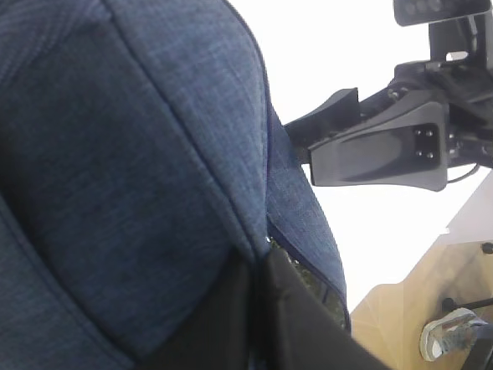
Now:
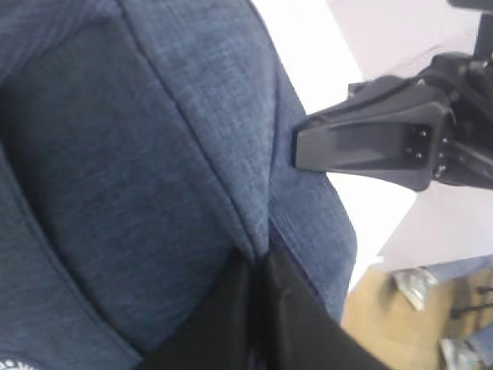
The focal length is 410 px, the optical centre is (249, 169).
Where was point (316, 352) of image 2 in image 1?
on the gripper
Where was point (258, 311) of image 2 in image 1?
on the gripper
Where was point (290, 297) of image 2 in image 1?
on the gripper
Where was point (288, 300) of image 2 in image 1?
on the gripper
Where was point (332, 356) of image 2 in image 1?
on the gripper
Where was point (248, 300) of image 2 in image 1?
on the gripper
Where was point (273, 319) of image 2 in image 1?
on the gripper
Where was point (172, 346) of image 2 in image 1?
on the gripper
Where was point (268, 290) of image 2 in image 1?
on the gripper
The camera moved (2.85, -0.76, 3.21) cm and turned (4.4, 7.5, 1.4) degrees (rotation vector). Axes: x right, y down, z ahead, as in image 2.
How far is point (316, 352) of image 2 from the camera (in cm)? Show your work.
Same point in image 1: it moves with the camera, so can't triangulate
Depth ≈ 6.9 cm
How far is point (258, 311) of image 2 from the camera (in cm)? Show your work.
Same point in image 1: it moves with the camera, so can't triangulate
Depth ≈ 10.4 cm
